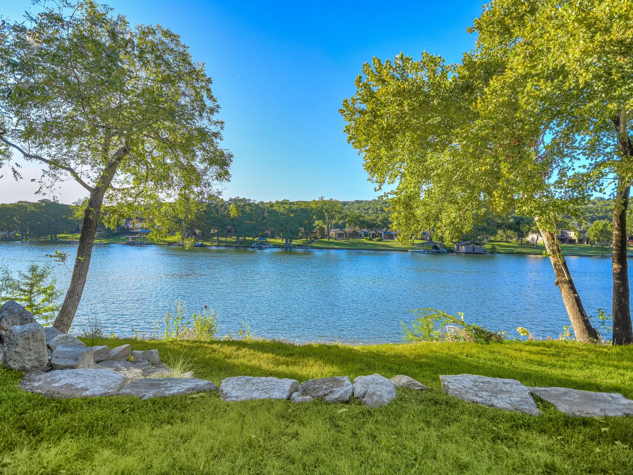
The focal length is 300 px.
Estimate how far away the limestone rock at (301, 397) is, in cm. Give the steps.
Edge pixels: (290, 399), (313, 397)
Physical size ≈ 28.5 cm
Apparent size = √((313 - 290)² + (399 - 397)²) = 23 px
Depth = focal length · physical size / apparent size = 300 · 28.5 / 23 = 371.7 cm
